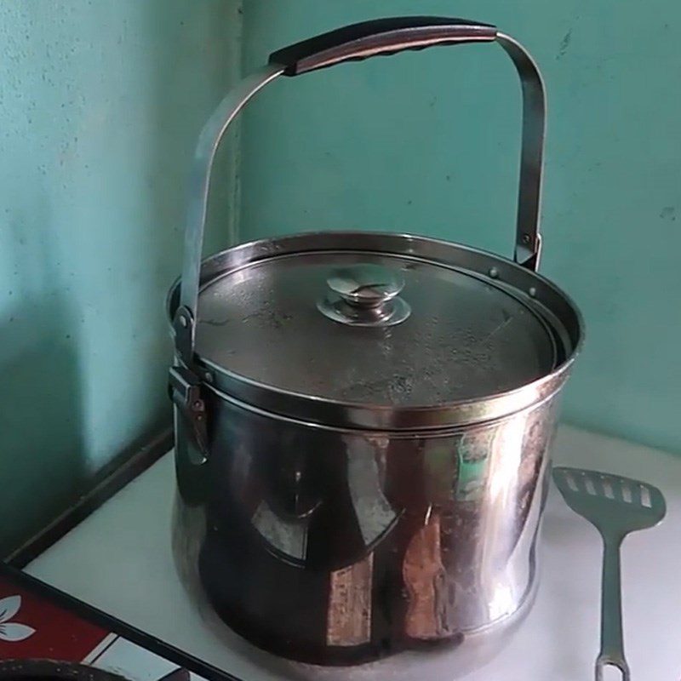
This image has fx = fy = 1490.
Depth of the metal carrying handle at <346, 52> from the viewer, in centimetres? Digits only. 90.0
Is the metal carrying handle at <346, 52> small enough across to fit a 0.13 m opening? No
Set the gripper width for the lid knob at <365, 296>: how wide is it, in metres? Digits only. 0.055
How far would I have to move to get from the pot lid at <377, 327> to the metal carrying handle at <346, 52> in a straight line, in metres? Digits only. 0.197
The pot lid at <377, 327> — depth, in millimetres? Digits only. 1006
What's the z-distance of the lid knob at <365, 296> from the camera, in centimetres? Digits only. 99.9
